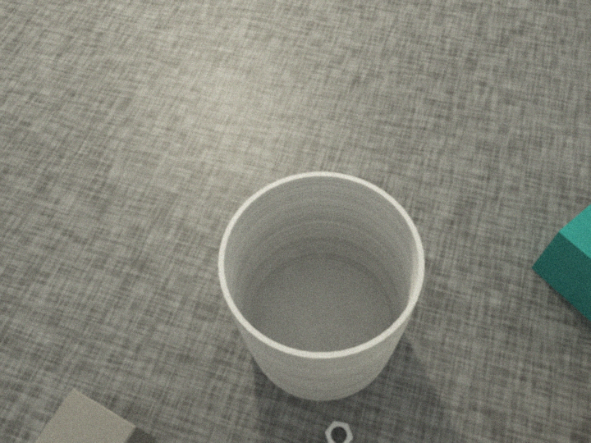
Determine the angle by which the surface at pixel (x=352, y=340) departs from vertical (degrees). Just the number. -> 90
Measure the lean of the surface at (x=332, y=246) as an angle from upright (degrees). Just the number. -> 3
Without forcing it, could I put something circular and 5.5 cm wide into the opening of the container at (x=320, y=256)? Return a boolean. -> true
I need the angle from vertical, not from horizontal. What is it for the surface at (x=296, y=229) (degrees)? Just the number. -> 2
